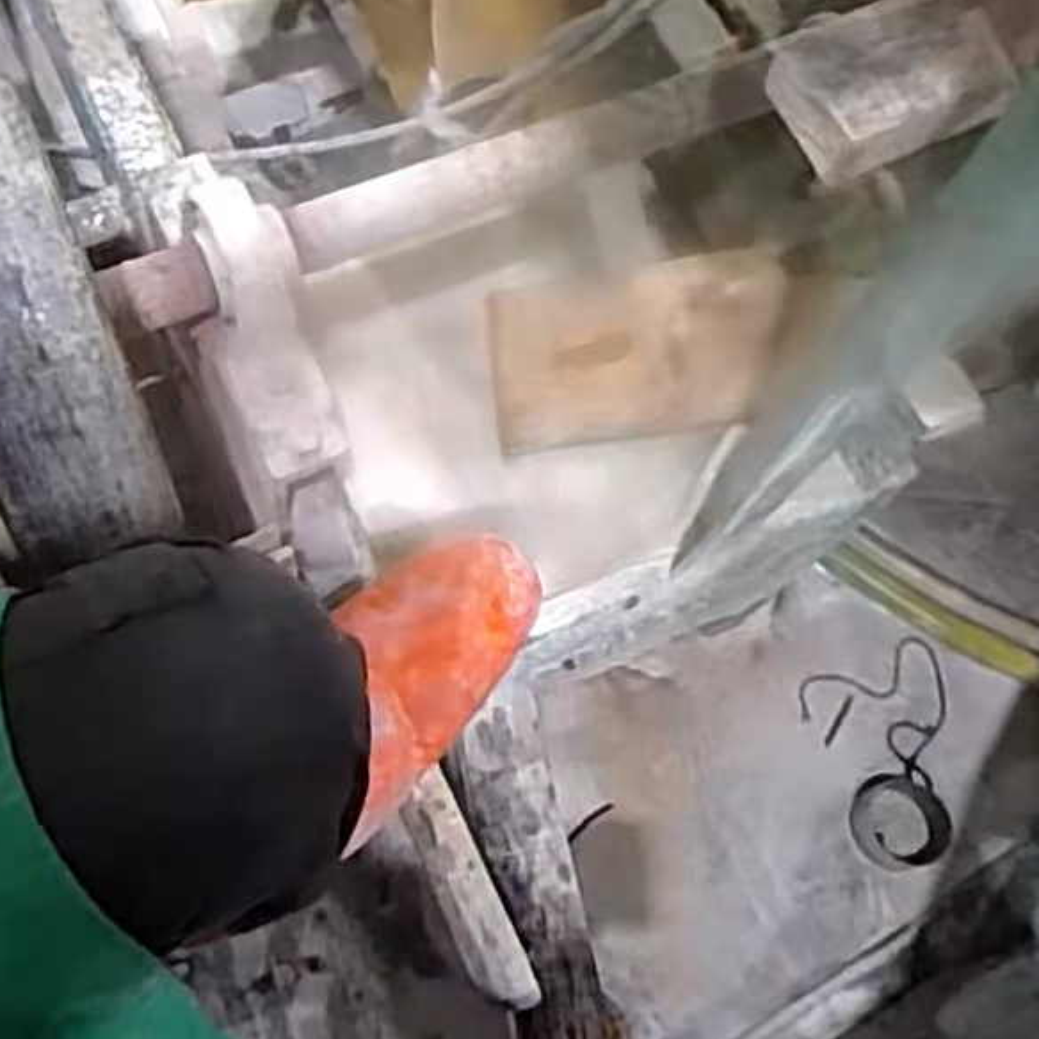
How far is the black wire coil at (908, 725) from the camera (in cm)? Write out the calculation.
Endpoints: (902, 636), (902, 872)
Real size ≈ 23.9 cm
Size in the image = 872 - 636 = 236 px
Focal length ≈ 1240 px
Distance from the camera = focal length × real size / size in the image = 1240 × 23.9 / 236 = 125.6 cm
